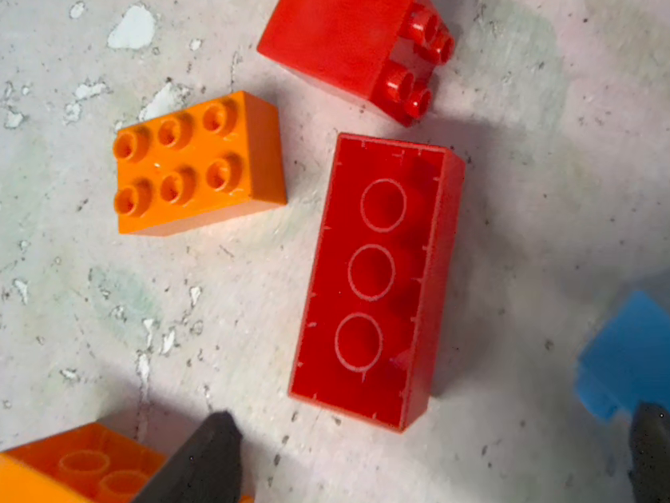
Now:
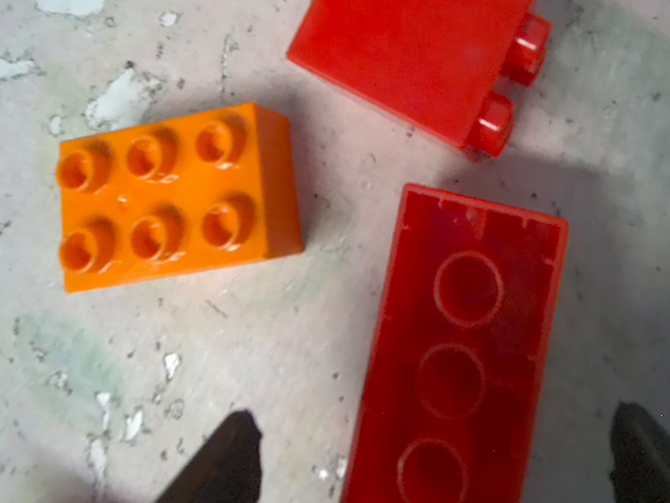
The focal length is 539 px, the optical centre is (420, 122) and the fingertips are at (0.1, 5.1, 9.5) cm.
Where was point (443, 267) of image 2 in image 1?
[366, 191]
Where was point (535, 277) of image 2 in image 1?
[428, 192]
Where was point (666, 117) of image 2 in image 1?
[549, 80]
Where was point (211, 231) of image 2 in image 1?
[212, 179]
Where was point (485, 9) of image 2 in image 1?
[386, 3]
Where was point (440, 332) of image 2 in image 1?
[364, 237]
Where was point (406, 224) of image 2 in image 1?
[339, 161]
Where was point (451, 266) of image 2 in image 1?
[371, 190]
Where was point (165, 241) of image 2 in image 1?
[182, 190]
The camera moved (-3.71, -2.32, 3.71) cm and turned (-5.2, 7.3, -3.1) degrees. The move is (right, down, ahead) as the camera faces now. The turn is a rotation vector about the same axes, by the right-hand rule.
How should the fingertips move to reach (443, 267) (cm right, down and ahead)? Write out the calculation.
In image 1: (366, 191)
Lens distortion: small
Corrected for the turn = (366, 191) rotated by (5.2, -7.3, 3.1) degrees = (294, 138)
Shift in x = 294 - 443 = -149 px
Pixels from centre = 294 - 420 = -126 px
Depth = (focal length × move right - pixels from centre × move ahead) / shift = (539 × (-3.71) - (-126) × 3.71) / (-149) = (-1999.69 - (-467.46)) / (-149) = -1532.23 / (-149) = 10.3 cm
Right of the camera ≈ 0.4 cm
Down from the camera ≈ 2.6 cm
From the fingertips = (right, down, depth) - fingertips = (0.4, 2.6, 10.3) - (0.1, 5.1, 9.5) = (0.3, -2.5, 0.8) cm
Between the fingers? no
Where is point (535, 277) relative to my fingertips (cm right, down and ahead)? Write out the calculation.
In image 1: (428, 192)
Lens distortion: small
Corrected for the turn = (428, 192) rotated by (5.2, -7.3, 3.1) degrees = (357, 141)
Shift in x = 357 - 535 = -178 px
Pixels from centre = 357 - 420 = -63 px
Depth = (focal length × move right - pixels from centre × move ahead) / shift = (539 × (-3.71) - (-63) × 3.71) / (-178) = (-1999.69 - (-233.73)) / (-178) = -1765.96 / (-178) = 9.9 cm
Right of the camera ≈ 2.1 cm
Down from the camera ≈ 2.7 cm
From the fingertips = (right, down, depth) - fingertips = (2.1, 2.7, 9.9) - (0.1, 5.1, 9.5) = (2.0, -2.4, 0.4) cm
Between the fingers? no
